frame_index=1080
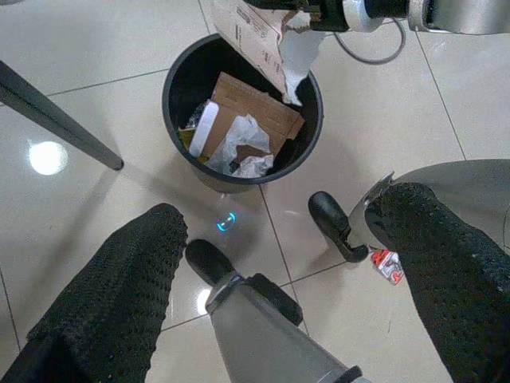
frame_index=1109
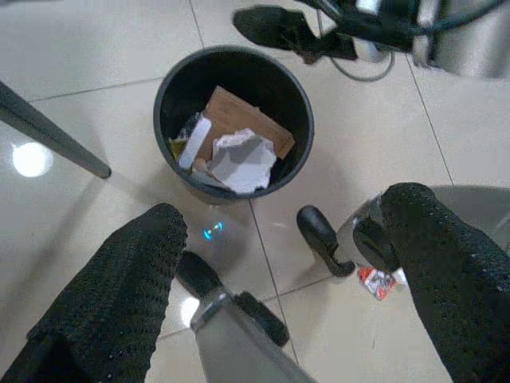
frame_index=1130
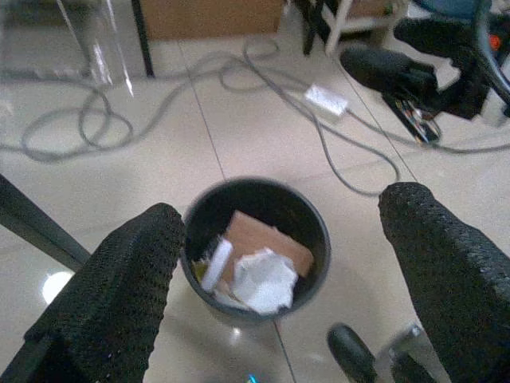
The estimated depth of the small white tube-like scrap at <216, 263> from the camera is 552 millimetres.
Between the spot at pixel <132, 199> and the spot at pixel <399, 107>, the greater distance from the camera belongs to the spot at pixel <399, 107>.
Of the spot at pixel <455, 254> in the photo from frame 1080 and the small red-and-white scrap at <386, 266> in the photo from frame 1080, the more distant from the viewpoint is the small red-and-white scrap at <386, 266> in the photo from frame 1080.
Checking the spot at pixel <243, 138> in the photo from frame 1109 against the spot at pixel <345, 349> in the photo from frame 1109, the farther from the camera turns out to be the spot at pixel <345, 349> in the photo from frame 1109.
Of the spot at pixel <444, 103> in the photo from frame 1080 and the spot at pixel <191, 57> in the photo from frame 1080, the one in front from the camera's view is the spot at pixel <191, 57> in the photo from frame 1080.
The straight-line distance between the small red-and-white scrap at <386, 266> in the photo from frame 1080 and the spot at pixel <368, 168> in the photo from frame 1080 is 233 millimetres.
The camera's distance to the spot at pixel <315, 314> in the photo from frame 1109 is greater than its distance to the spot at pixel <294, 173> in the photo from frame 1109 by 189 millimetres.
